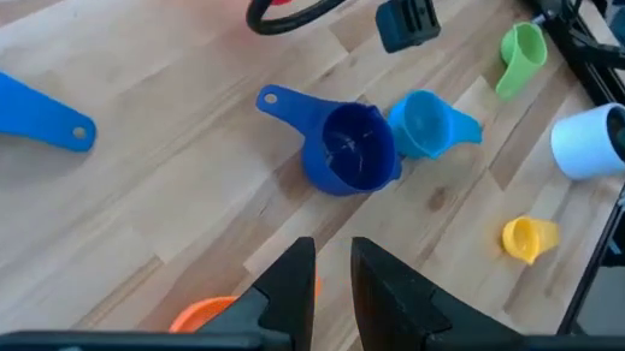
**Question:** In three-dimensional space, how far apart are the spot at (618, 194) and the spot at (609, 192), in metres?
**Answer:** 0.024 metres

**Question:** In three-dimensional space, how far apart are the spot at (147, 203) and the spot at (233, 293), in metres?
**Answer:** 0.105 metres

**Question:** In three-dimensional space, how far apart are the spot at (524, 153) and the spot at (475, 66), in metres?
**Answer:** 0.141 metres

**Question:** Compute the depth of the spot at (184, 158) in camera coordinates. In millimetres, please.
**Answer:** 339 millimetres

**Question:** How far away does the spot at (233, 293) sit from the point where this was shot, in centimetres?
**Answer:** 33.2 centimetres

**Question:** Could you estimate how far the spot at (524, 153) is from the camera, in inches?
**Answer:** 22.0 inches

